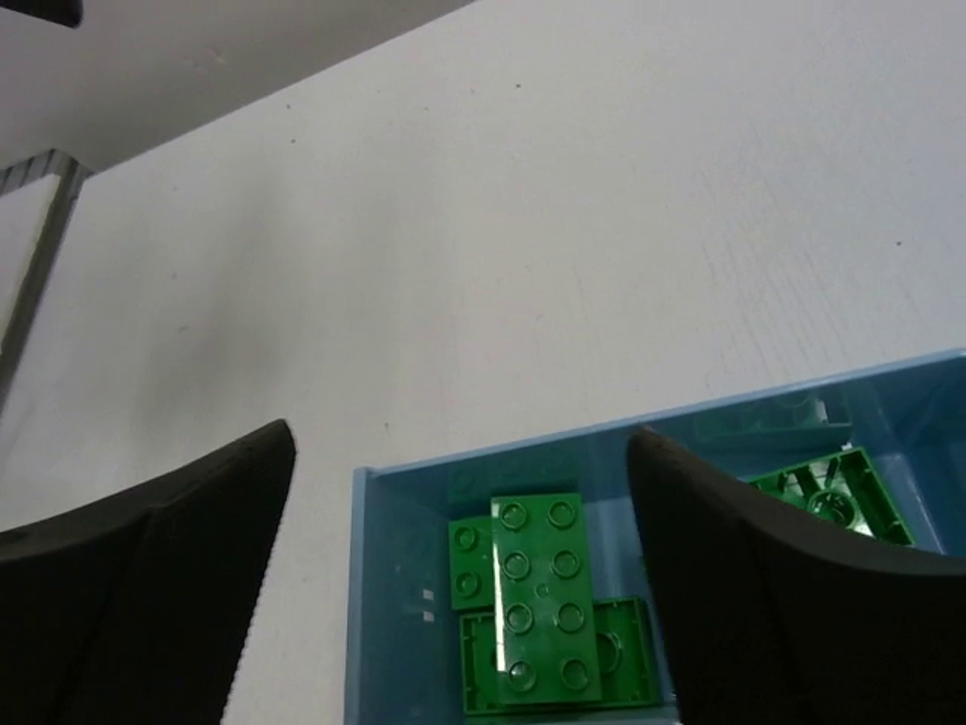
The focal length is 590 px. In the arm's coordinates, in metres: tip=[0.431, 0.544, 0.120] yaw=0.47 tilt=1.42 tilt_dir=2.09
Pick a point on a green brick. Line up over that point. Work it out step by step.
Green brick: pixel (839, 490)
Where the gripper would land: (528, 507)
Gap right in the image ~ 0.096 m
Gap up in the image ~ -0.004 m
Image right, in the arm's axes = (cos(yaw), sin(yaw)) = (cos(0.47), sin(0.47)) = (0.892, 0.453)
Image up, in the arm's axes = (-sin(yaw), cos(yaw)) = (-0.453, 0.892)
Move = gap right * image right + gap up * image up = 0.096 * (0.892, 0.453) + (-0.004) * (-0.453, 0.892) = (0.087, 0.040) m
New position = tip + move = (0.431, 0.544) + (0.087, 0.040) = (0.518, 0.584) m
Length of the move = sqrt(0.087**2 + 0.040**2) = 0.096 m
Lined up already (within 0.02 m)? 0.096 >= 0.02, so no
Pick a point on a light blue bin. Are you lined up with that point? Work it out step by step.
Light blue bin: pixel (903, 408)
Where the gripper would land: (528, 507)
Gap right in the image ~ 0.112 m
Gap up in the image ~ 0.011 m
Image right, in the arm's axes = (cos(yaw), sin(yaw)) = (cos(0.47), sin(0.47)) = (0.892, 0.453)
Image up, in the arm's axes = (-sin(yaw), cos(yaw)) = (-0.453, 0.892)
Move = gap right * image right + gap up * image up = 0.112 * (0.892, 0.453) + 0.011 * (-0.453, 0.892) = (0.095, 0.061) m
New position = tip + move = (0.431, 0.544) + (0.095, 0.061) = (0.526, 0.605) m
Length of the move = sqrt(0.095**2 + 0.061**2) = 0.113 m
Lined up (within 0.02 m)? 0.113 >= 0.02, so no
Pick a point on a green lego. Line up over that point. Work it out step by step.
Green lego: pixel (548, 663)
Where the gripper would land: (528, 507)
Gap right in the image ~ 0.003 m
Gap up in the image ~ -0.049 m
Image right, in the arm's axes = (cos(yaw), sin(yaw)) = (cos(0.47), sin(0.47)) = (0.892, 0.453)
Image up, in the arm's axes = (-sin(yaw), cos(yaw)) = (-0.453, 0.892)
Move = gap right * image right + gap up * image up = 0.003 * (0.892, 0.453) + (-0.049) * (-0.453, 0.892) = (0.025, -0.042) m
New position = tip + move = (0.431, 0.544) + (0.025, -0.042) = (0.456, 0.502) m
Length of the move = sqrt(0.025**2 + (-0.042)**2) = 0.049 m
Lined up already (within 0.02 m)? 0.049 >= 0.02, so no
